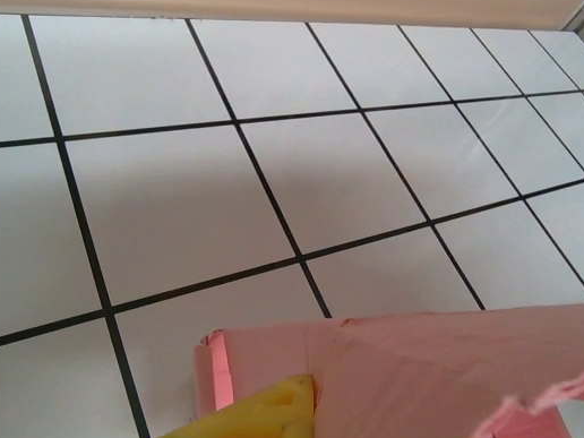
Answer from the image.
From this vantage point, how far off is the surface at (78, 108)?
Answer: approx. 253 millimeters
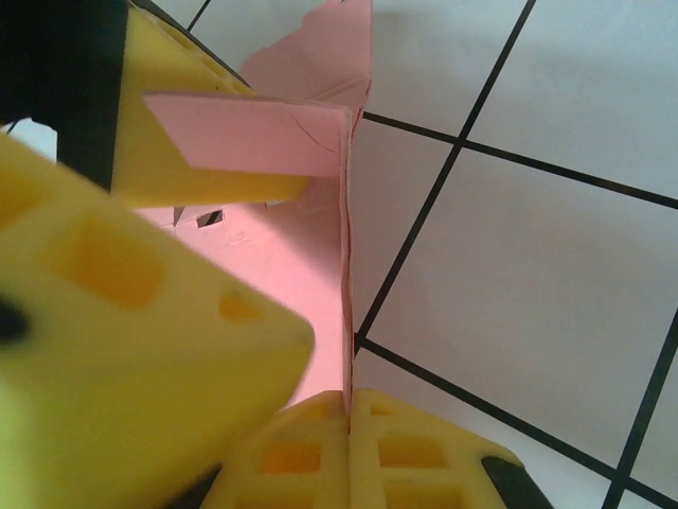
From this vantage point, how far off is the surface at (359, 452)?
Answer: approx. 64 millimeters
